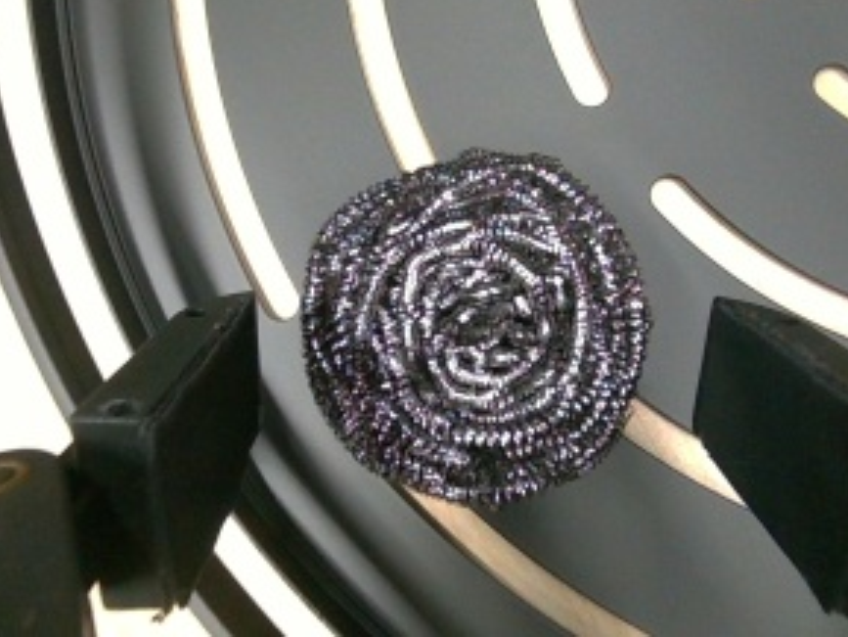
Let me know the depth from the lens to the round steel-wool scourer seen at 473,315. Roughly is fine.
10 centimetres

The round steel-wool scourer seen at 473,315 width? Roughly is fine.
6 centimetres

